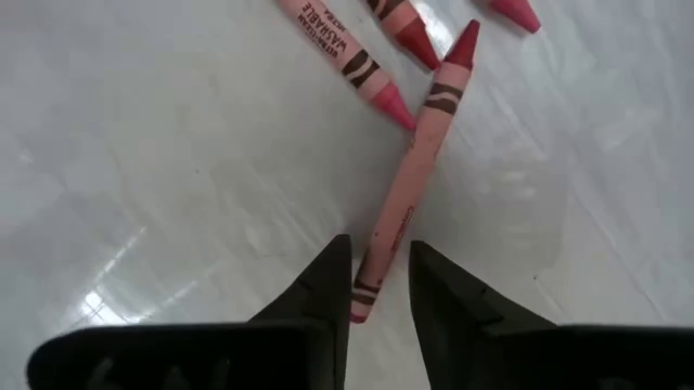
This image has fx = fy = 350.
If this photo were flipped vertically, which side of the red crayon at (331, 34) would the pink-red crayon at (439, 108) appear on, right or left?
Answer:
Right
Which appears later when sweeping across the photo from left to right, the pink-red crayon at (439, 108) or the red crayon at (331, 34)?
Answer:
The pink-red crayon
